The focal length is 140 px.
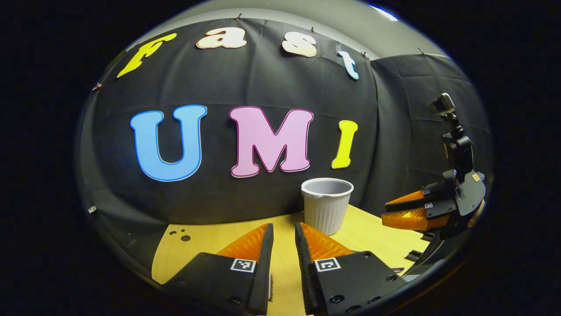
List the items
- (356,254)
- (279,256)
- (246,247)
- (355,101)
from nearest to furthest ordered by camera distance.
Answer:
(356,254) < (246,247) < (279,256) < (355,101)

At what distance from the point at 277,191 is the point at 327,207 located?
0.25 m

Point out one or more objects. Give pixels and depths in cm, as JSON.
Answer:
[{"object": "white ribbed garbage bin", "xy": [326, 210], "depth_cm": 47.2}]

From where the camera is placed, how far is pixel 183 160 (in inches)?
17.30

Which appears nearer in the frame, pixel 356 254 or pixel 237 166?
pixel 356 254

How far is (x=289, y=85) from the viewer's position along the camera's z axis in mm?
534

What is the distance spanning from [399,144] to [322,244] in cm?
109.3

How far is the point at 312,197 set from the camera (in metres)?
0.50

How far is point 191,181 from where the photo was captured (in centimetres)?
47.1

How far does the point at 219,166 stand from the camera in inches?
20.02

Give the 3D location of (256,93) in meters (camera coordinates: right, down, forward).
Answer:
(-0.093, -0.304, 0.491)

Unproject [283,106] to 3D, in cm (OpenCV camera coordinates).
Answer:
(1.5, -25.9, 54.7)

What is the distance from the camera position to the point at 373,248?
359 mm

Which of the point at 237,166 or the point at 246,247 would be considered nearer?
the point at 246,247

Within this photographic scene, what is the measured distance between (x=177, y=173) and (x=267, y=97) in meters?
0.49

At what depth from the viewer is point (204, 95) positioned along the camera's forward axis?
16.38 inches

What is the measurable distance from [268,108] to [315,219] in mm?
532

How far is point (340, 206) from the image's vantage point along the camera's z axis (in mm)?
479
